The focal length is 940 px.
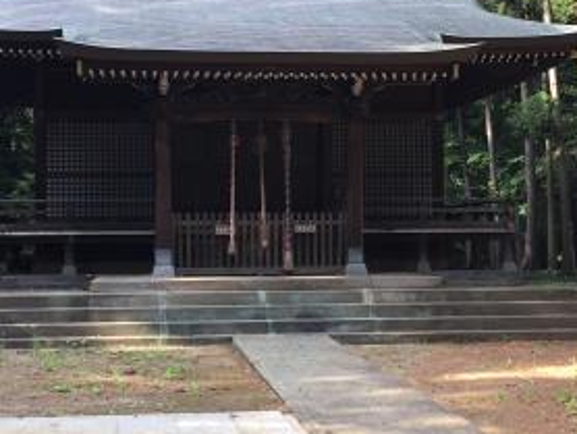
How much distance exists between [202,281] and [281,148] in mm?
4346

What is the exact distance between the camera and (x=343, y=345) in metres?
11.7

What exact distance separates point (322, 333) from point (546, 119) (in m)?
9.74

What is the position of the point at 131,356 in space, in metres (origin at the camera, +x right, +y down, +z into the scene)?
(-1.85, 1.64, 11.03)

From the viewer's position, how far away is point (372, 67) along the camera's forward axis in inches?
557

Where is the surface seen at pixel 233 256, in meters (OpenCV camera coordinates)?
(-0.89, 0.63, 15.02)

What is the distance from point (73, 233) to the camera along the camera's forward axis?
15.0m

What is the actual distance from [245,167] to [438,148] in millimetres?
3657

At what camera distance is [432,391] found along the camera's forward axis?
8.67 m

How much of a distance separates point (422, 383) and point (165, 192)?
6631 mm

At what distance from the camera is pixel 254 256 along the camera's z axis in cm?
1504

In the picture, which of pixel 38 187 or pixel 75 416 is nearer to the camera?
pixel 75 416

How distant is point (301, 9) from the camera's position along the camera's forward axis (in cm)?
1784

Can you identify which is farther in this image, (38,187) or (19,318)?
(38,187)

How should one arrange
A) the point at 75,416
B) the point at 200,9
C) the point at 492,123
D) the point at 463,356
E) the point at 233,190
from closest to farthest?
the point at 75,416 → the point at 463,356 → the point at 233,190 → the point at 200,9 → the point at 492,123

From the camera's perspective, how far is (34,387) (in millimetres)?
8823

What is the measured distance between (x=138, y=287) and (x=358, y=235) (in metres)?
3.64

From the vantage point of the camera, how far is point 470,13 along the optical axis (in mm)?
18294

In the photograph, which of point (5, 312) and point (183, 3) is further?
point (183, 3)

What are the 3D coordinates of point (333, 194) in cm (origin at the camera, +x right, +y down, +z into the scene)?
(80, -42, 1705)

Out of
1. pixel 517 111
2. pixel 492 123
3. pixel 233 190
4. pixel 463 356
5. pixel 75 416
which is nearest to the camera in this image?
pixel 75 416

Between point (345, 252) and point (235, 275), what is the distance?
1.93 meters

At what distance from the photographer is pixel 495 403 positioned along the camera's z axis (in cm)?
799
